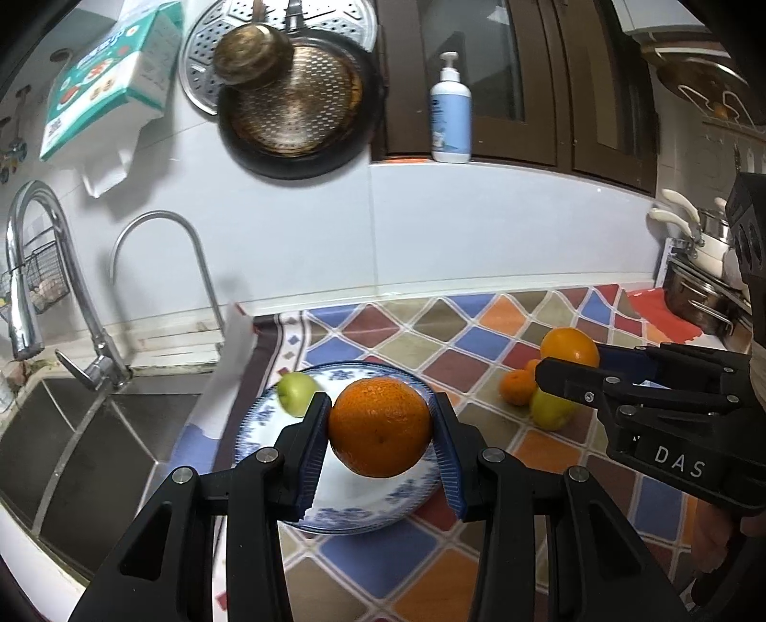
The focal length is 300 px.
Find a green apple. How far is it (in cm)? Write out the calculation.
Position in the image: (296, 389)
Opposite edges: (284, 409), (307, 374)
Size in the image = sqrt((307 - 284)^2 + (409 - 374)^2) = 42 px
Physical size ≈ 4.4 cm
Depth = focal length * physical size / size in the image = 300 * 4.4 / 42 = 31.4 cm
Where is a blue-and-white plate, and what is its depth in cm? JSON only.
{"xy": [349, 502], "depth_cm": 21.4}
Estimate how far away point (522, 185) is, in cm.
39.5
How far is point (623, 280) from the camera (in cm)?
50.1
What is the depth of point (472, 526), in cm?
19.0
